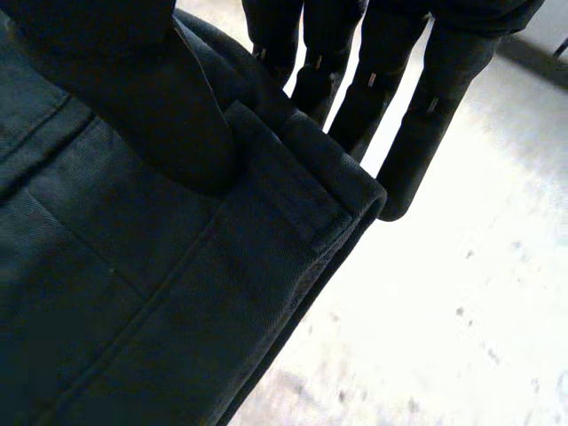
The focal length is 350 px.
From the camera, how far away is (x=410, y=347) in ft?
1.824

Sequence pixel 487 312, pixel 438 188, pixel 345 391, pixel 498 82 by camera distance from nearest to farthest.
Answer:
pixel 345 391
pixel 487 312
pixel 438 188
pixel 498 82

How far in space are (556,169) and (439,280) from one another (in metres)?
0.542

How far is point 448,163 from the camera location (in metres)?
0.816

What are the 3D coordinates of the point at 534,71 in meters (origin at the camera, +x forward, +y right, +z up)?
(1.138, 0.834, 0.456)

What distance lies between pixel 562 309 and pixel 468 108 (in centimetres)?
55.3

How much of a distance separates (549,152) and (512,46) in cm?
49.3

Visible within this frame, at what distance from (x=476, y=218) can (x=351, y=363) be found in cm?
43.1

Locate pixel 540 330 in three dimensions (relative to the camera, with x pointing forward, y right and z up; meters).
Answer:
(0.621, 0.465, -0.216)

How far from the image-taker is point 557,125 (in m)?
0.998

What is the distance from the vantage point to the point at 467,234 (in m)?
0.711

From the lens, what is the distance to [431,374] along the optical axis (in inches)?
21.23

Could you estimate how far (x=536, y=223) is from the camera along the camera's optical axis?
76.9 centimetres

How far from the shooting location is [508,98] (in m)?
1.020

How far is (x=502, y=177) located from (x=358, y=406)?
64.8 cm

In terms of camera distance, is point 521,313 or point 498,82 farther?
point 498,82

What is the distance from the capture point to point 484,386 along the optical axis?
1.788 ft

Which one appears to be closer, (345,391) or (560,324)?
(345,391)

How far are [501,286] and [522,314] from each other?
0.057 metres

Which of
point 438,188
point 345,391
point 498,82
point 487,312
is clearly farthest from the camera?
point 498,82

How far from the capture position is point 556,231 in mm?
768

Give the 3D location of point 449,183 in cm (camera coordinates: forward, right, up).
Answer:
(78.2, 37.8, 6.0)

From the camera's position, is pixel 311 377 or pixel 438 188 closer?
pixel 311 377
